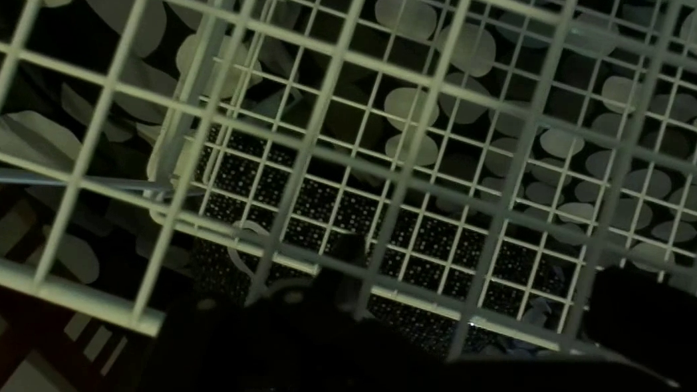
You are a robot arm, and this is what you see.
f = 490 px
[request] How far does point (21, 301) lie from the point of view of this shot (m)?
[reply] ~0.984 meters
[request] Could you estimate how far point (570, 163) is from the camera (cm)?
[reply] ~47.3 centimeters
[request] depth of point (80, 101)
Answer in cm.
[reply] ~58.9 centimeters
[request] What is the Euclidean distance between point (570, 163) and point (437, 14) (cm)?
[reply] ~19.8 centimeters
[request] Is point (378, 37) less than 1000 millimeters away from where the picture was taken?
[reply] yes
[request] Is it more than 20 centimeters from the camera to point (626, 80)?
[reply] yes
